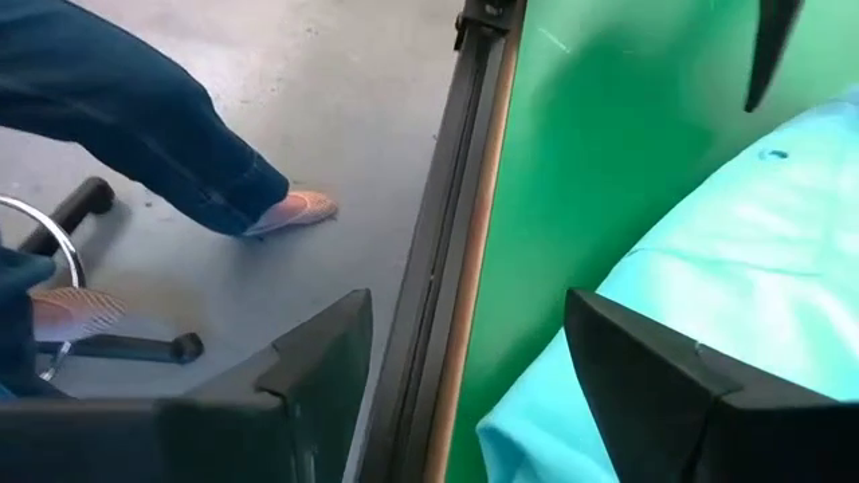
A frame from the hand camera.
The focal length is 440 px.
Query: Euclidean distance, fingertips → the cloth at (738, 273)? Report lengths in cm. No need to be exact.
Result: 9
